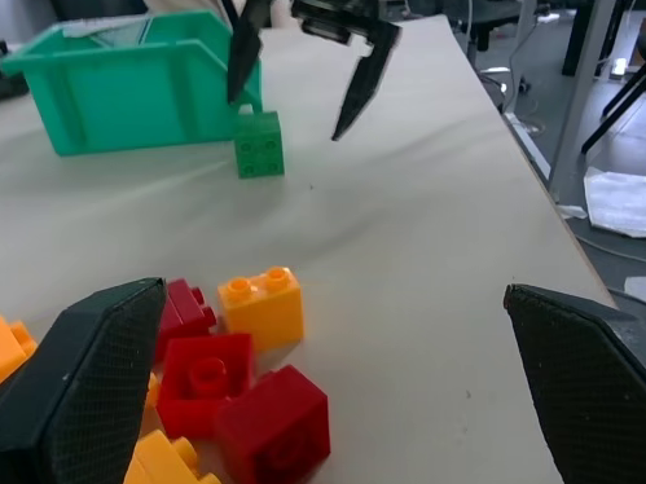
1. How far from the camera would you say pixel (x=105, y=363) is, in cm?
7.0 cm
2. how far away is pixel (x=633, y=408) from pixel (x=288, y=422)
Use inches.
4.2 in
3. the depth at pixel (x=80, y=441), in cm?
6.2 cm
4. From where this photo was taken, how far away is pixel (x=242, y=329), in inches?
8.3 in
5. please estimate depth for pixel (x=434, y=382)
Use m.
0.204 m
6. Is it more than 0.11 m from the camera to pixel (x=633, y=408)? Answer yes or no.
no
